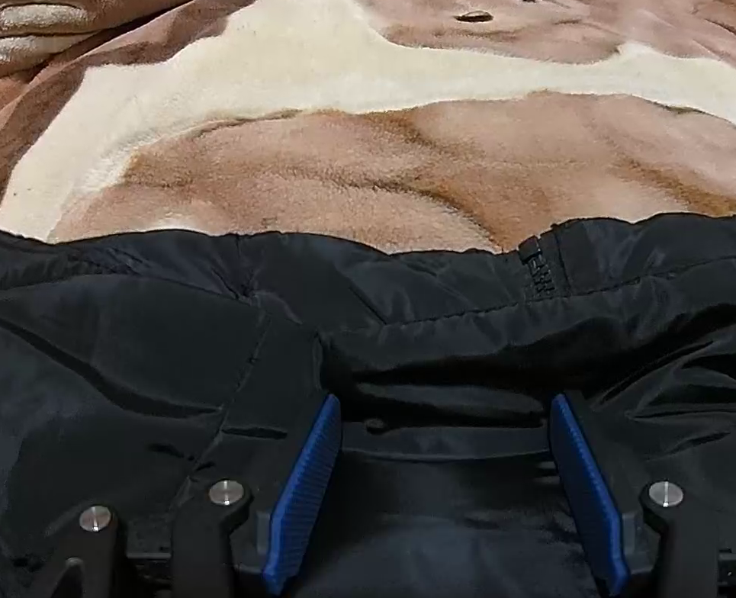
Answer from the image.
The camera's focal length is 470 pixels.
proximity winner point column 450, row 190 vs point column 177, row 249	point column 177, row 249
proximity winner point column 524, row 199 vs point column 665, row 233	point column 665, row 233
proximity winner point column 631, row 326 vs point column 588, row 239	point column 631, row 326
